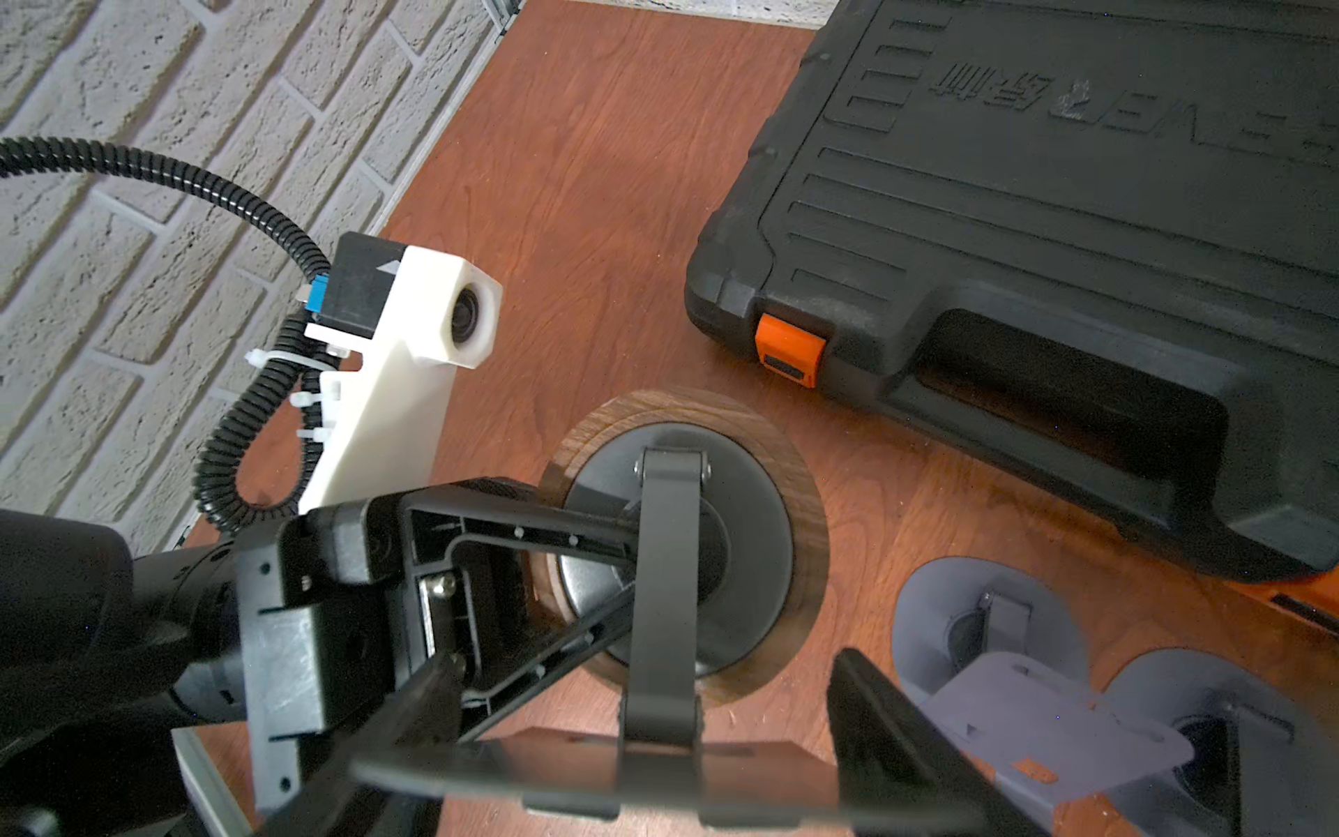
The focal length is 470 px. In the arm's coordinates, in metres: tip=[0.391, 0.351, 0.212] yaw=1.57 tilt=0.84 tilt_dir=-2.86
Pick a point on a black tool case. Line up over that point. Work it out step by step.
Black tool case: pixel (1034, 199)
Spot straight below the gripper: (747, 618)
Offset right in the picture ≈ 0.150 m
Offset up in the picture ≈ 0.175 m
Picture right, in the arm's axes = (cos(yaw), sin(yaw)) = (cos(1.57), sin(1.57)) = (0.001, 1.000)
Picture up, in the arm's axes = (-sin(yaw), cos(yaw)) = (-1.000, 0.001)
Move = offset right · picture right + offset up · picture up = 0.150 · (0.001, 1.000) + 0.175 · (-1.000, 0.001) = (-0.175, 0.150) m
Goal = tip + move = (0.391, 0.351) + (-0.175, 0.150) = (0.216, 0.501) m
Length of the move = √((-0.175)² + 0.150²) = 0.230 m
Lined up before the move (within 0.02 m)? 0.230 ≥ 0.02, so no
